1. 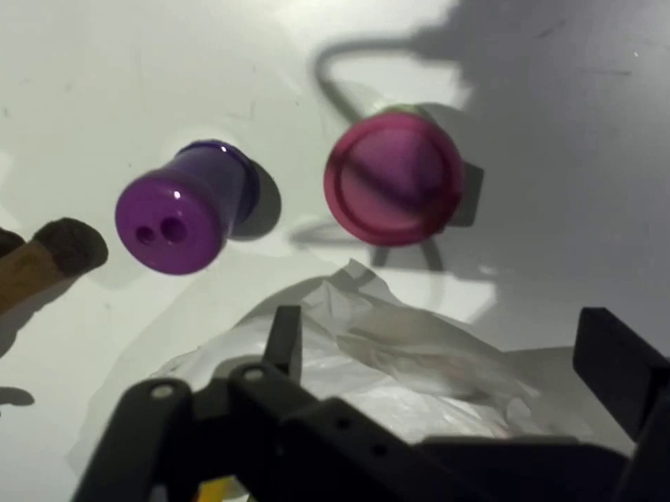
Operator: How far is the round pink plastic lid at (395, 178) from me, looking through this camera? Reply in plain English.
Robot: It's 18.8 cm away.
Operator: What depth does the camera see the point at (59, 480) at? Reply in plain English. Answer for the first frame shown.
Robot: The camera is 40.5 cm from the point at (59, 480).
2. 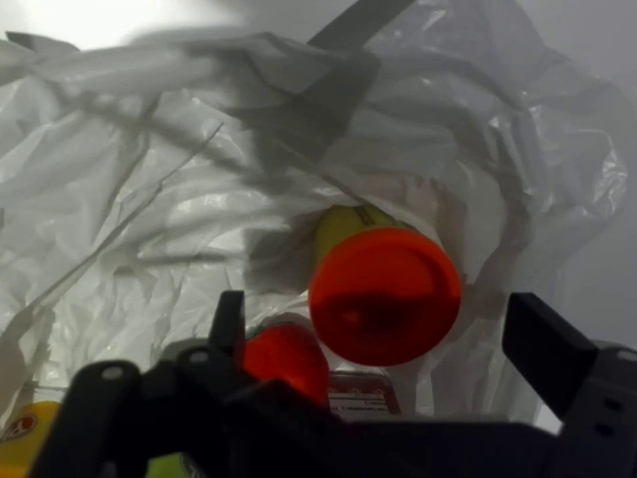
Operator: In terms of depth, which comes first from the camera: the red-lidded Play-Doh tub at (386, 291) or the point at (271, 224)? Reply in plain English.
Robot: The red-lidded Play-Doh tub at (386, 291) is nearer the lens.
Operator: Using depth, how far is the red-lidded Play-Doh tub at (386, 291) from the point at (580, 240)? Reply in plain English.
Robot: Looks like 6.6 cm.
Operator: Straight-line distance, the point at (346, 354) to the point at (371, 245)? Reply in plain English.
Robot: approx 4.1 cm
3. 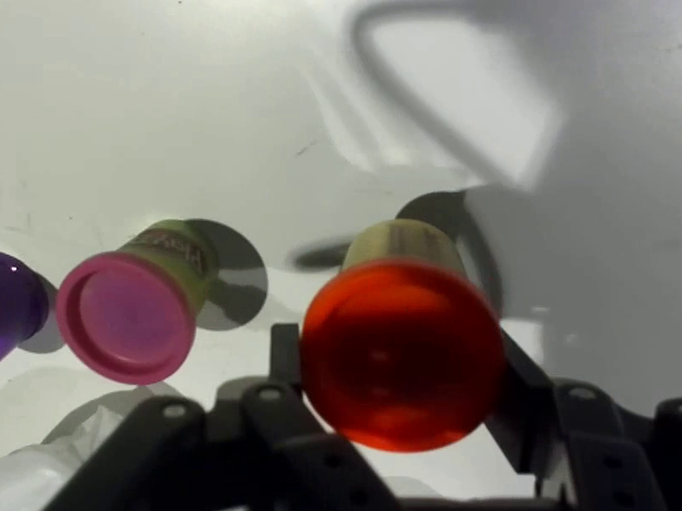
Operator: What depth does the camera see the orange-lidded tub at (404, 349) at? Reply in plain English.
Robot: About 15.3 cm.
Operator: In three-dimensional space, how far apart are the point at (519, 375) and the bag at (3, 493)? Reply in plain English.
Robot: approx 24.3 cm
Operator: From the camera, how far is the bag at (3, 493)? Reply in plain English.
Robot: I'd estimate 26.6 cm.
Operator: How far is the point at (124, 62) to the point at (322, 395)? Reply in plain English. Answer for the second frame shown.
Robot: About 14.2 cm, straight-line.
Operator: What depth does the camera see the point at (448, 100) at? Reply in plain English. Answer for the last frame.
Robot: Close to 22.0 cm.
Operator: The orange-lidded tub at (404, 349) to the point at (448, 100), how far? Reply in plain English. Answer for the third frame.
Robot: Looks like 10.3 cm.
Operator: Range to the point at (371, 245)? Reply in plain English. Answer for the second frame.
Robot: Roughly 15.7 cm from the viewpoint.
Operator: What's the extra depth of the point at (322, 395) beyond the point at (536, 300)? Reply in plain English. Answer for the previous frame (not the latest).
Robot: by 4.6 cm
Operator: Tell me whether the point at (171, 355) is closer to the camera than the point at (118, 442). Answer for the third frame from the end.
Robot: No.
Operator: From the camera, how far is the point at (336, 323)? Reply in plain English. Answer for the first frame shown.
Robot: The camera is 24.5 cm from the point at (336, 323).
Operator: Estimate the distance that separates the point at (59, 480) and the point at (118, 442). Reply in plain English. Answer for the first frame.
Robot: Close to 38.7 cm.
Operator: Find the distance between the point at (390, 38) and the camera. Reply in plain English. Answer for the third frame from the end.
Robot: 21.4 cm or so.
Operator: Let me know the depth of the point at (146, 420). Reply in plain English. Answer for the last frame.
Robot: Looks like 11.0 cm.
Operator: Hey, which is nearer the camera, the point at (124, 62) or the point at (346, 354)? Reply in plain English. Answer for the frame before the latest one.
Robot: That's the point at (124, 62).
